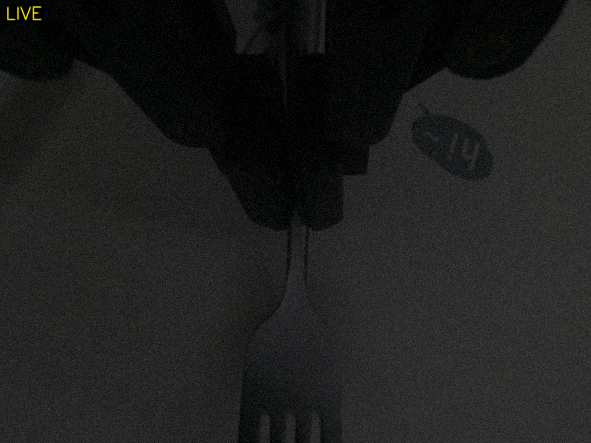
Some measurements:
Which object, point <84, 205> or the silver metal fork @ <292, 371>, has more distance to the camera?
point <84, 205>
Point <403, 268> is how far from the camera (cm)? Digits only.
12.7
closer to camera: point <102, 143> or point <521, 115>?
point <102, 143>
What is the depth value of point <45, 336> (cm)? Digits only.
11.1
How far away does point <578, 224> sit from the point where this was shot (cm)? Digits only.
13.8
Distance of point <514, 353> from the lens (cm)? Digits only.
13.1
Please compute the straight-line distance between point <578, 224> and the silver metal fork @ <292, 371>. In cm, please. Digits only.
11.9
